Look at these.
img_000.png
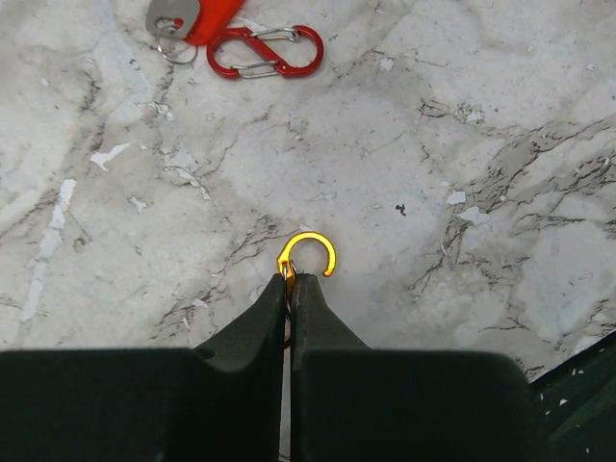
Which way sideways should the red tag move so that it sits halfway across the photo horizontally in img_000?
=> right
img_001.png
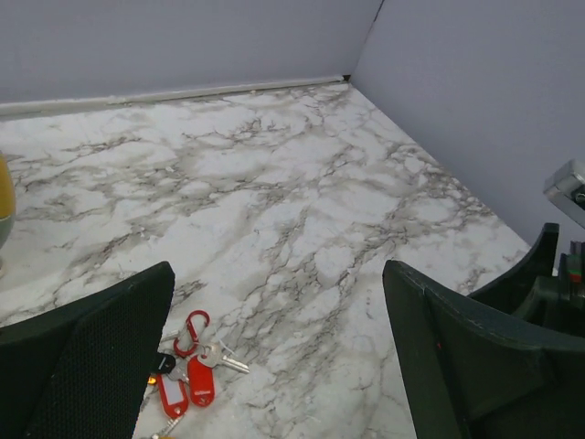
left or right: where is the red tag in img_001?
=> left
